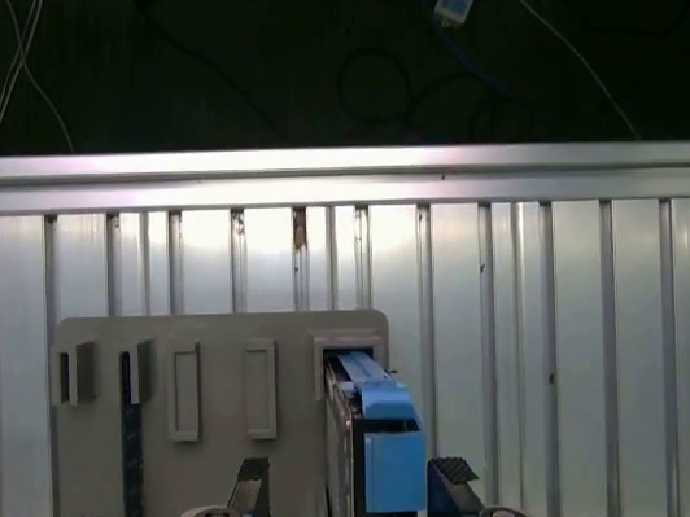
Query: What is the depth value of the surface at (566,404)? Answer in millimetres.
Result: 335 mm or so.
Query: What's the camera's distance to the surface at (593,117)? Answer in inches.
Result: The camera is 48 in from the surface at (593,117).
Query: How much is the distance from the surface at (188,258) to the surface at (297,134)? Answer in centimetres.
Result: About 88 cm apart.
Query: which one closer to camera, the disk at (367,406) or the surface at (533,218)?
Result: That's the disk at (367,406).
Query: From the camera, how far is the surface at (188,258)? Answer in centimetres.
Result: It's about 32 cm away.
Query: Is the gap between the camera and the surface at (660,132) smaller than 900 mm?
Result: No.
